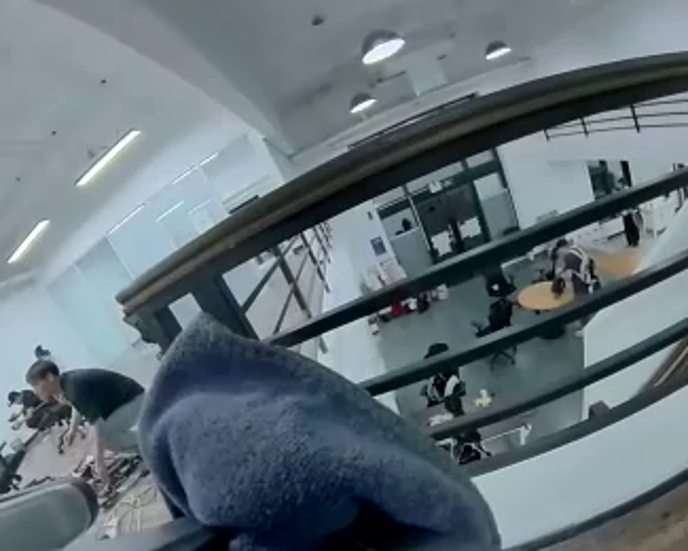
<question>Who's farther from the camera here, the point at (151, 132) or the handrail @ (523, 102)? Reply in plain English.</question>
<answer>For the point at (151, 132) versus the handrail @ (523, 102), the deeper object is the point at (151, 132).</answer>
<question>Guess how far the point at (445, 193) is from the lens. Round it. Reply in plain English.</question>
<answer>The range from the camera to the point at (445, 193) is 8.7 metres.</answer>
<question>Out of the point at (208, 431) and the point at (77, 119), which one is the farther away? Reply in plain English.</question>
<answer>Looking at the point at (208, 431) and the point at (77, 119), the one further back is the point at (77, 119).</answer>
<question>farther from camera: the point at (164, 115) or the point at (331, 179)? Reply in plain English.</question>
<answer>Comparing how far the point at (164, 115) and the point at (331, 179) are from the camera, the farther is the point at (164, 115).</answer>
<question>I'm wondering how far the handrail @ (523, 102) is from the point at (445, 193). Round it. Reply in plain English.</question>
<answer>The straight-line distance between the point at (445, 193) and the handrail @ (523, 102) is 8.7 metres.</answer>
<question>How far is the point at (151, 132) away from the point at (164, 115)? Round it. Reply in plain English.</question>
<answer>As the crow flies, the point at (151, 132) to the point at (164, 115) is 0.4 metres.</answer>
